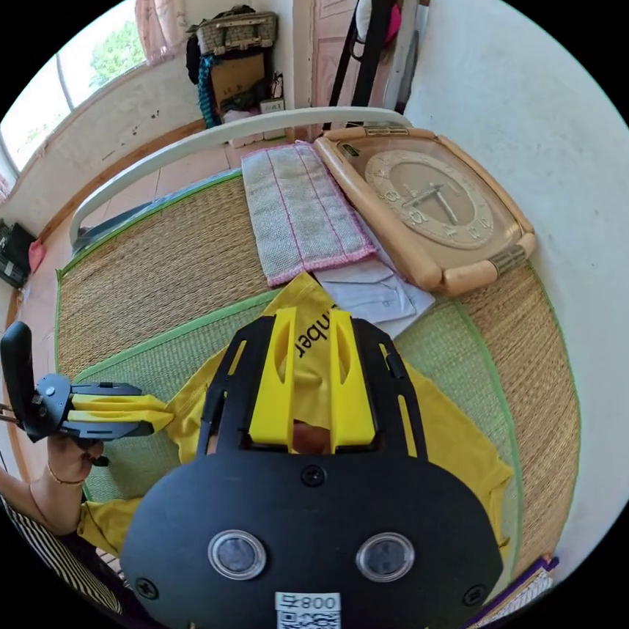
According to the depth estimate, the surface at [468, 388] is 26.8 centimeters from the camera.
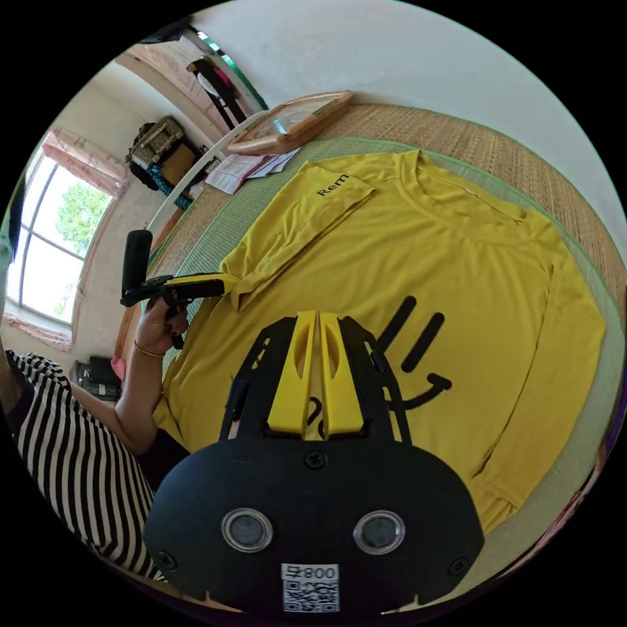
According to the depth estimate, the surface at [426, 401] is 19.5 centimeters from the camera.
